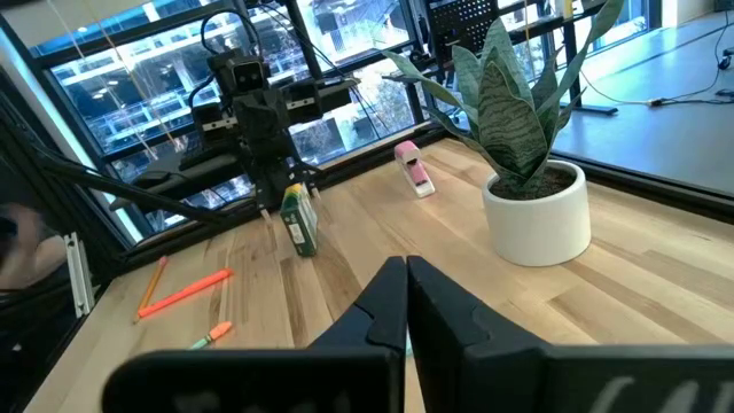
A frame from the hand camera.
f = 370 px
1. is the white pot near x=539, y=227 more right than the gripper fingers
Yes
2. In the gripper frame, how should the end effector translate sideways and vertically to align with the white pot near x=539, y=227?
Right by 141 millimetres / down by 81 millimetres
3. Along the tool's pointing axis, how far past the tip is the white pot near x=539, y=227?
219 millimetres
